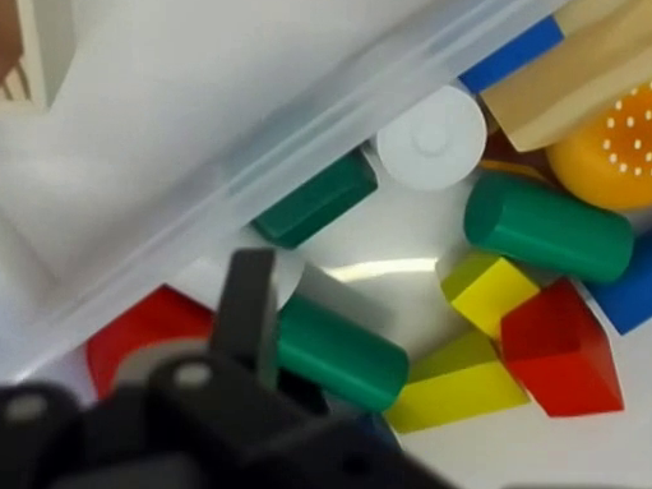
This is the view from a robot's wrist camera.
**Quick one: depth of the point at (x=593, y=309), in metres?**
0.409 m

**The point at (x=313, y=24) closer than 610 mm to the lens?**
yep

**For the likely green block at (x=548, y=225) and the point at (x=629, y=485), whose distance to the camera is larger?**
the point at (x=629, y=485)

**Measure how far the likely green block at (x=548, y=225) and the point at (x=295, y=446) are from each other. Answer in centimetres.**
27.7 cm

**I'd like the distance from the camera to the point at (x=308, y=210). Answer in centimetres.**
33.3 cm

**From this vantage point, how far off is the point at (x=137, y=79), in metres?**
0.345 m

